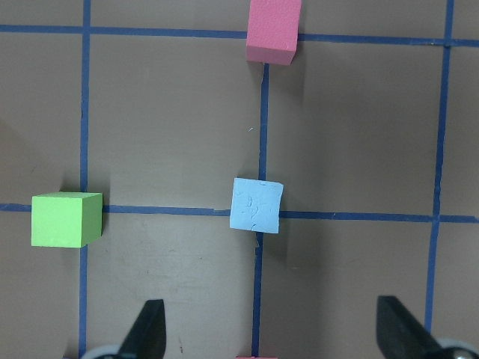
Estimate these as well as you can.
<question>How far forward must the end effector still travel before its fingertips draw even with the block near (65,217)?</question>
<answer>Around 25.1 centimetres.</answer>
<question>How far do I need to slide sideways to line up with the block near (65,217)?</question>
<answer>Left 22.4 centimetres.</answer>
